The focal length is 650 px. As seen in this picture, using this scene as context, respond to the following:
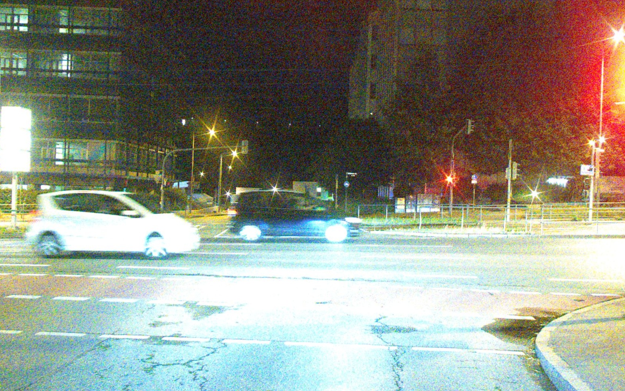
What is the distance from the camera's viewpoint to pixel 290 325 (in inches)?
310

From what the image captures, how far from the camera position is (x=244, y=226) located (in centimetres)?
2112

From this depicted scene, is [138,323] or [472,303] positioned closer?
[138,323]

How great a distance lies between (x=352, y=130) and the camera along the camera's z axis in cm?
5882

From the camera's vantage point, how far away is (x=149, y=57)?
2718 inches

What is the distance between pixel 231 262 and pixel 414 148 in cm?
3751

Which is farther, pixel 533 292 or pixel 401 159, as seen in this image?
pixel 401 159

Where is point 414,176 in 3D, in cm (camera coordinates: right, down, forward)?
(813, -144, 5126)

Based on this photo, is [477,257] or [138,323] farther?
[477,257]

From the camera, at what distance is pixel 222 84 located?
3125 centimetres

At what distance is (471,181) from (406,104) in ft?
27.5

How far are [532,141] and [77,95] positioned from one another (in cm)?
4025

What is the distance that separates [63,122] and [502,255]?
51176 mm

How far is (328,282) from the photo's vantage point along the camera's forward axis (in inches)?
470

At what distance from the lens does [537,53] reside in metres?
53.1

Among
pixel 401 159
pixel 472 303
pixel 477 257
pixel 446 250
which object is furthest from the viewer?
pixel 401 159

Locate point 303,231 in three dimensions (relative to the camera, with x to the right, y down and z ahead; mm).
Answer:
(-285, 1106, 20966)

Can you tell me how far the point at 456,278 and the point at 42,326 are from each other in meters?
8.01

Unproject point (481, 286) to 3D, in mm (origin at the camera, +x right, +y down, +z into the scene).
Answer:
(3102, 1593, 11811)

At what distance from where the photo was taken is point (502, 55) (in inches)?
2120

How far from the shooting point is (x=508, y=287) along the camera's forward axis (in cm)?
1179

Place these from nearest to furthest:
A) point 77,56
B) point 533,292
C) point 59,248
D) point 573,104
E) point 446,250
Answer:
point 533,292, point 59,248, point 446,250, point 573,104, point 77,56

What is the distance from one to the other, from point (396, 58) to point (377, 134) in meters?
8.75
